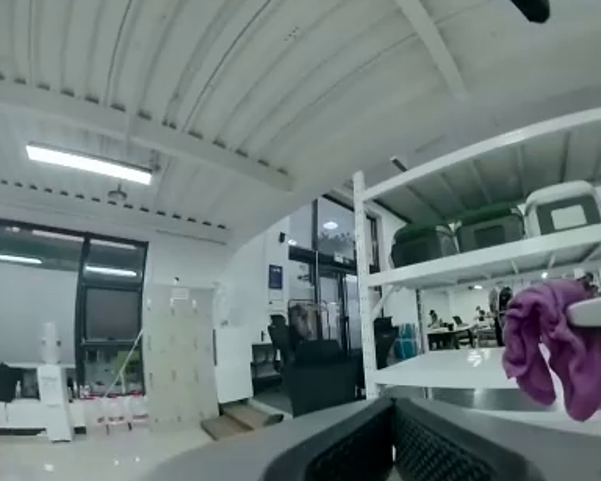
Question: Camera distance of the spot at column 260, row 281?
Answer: 4.34 m

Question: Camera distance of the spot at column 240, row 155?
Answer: 2.47 m

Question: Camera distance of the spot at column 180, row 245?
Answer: 3.73 m

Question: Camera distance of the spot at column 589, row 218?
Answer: 0.42 m

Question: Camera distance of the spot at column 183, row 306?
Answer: 3.15 m

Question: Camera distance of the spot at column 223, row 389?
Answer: 2.98 m

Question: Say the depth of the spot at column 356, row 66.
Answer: 1.51 m

